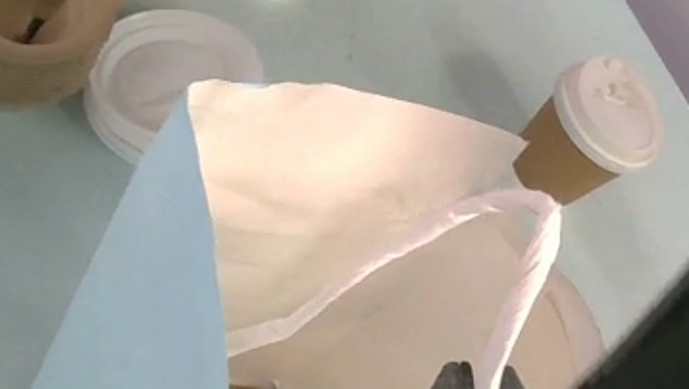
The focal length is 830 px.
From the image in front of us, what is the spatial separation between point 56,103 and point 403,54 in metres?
0.26

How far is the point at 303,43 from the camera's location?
61.1 cm

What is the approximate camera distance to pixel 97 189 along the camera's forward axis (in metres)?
0.49

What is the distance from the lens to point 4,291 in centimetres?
43.7

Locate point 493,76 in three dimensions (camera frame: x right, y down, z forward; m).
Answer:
(0.125, -0.097, 0.686)

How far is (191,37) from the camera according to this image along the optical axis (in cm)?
51.9

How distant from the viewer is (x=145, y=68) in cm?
50.6

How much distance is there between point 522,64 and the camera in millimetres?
711

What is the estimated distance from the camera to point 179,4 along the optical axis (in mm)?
579

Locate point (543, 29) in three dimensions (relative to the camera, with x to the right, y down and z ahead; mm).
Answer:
(182, -149, 750)

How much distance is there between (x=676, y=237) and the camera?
2.261 ft

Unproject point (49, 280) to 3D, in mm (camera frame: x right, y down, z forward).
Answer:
(-147, 45, 449)

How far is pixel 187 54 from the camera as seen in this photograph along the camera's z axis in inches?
20.30
